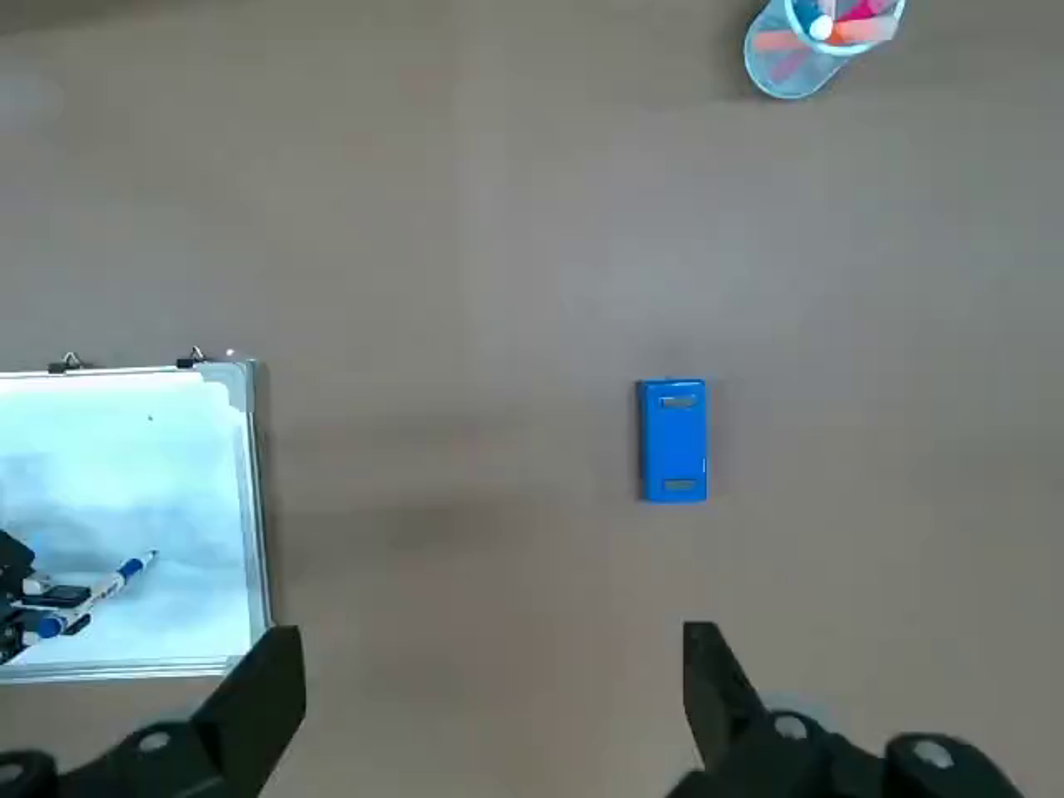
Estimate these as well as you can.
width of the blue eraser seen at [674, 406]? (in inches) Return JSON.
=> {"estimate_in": 2.3}
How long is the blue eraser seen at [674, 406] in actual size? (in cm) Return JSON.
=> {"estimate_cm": 10.8}
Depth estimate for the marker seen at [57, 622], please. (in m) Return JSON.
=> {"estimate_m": 0.483}
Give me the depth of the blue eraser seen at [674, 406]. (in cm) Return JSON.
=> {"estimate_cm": 55.4}
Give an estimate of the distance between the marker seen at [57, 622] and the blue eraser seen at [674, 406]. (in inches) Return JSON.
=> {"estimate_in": 20.2}
